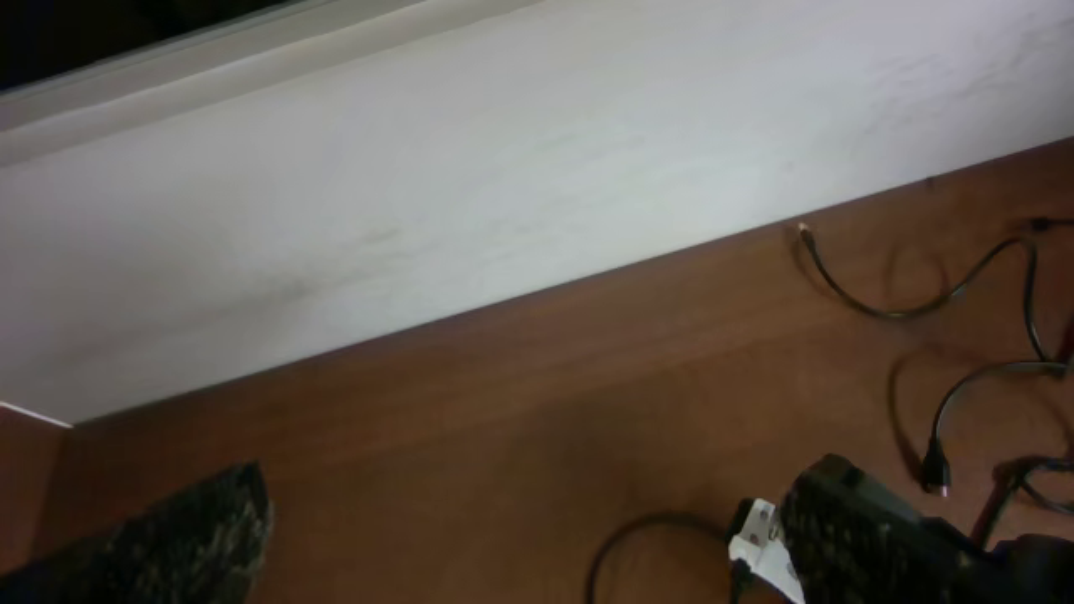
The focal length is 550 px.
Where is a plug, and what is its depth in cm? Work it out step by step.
Position in the image: (933, 463)
Edge pixels: (936, 438), (936, 494)
Size in pixels = 494 - 438 = 56 px
True size ≈ 5.2 cm
Depth = focal length × true size / size in pixels = 550 × 5.2 / 56 = 51.1 cm
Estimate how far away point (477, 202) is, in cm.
56.1
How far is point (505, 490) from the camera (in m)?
0.58
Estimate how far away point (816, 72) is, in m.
0.52
